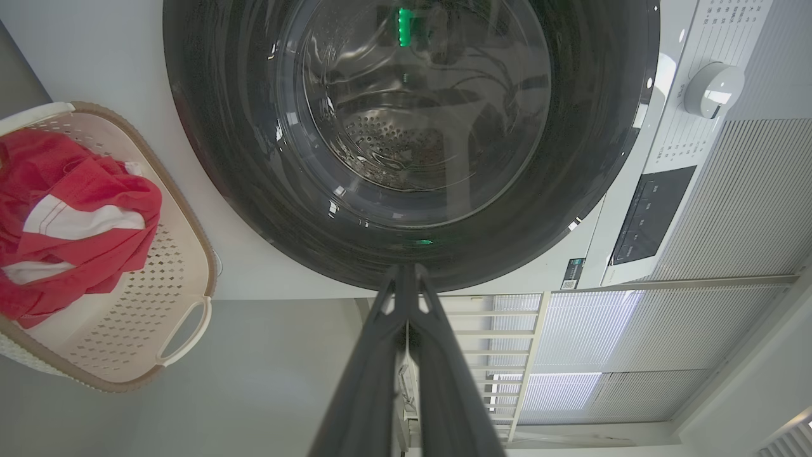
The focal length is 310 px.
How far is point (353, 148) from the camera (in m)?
0.407
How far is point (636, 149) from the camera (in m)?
0.349
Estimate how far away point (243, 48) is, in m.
0.290
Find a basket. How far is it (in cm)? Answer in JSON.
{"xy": [97, 344], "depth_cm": 35.7}
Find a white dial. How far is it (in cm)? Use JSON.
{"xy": [717, 83], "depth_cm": 29.9}
